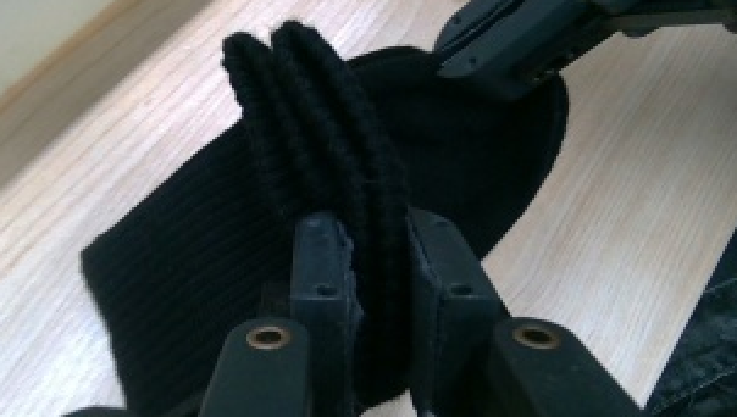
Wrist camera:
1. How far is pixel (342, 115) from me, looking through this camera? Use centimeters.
roughly 10 centimeters
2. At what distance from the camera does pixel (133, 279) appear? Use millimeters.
roughly 133 millimeters
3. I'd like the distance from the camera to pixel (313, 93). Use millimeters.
roughly 100 millimeters
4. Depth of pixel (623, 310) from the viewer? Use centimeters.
roughly 19 centimeters
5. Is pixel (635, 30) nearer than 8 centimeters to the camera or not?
no
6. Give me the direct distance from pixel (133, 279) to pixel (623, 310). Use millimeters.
roughly 159 millimeters
